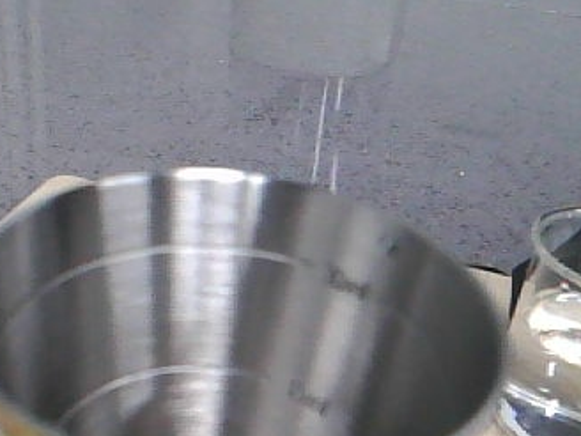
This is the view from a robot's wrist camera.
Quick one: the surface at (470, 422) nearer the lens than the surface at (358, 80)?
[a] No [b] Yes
b
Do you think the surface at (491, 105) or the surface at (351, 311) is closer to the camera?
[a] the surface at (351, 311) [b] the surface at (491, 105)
a
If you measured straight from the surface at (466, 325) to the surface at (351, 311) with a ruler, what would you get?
1.6 centimetres.
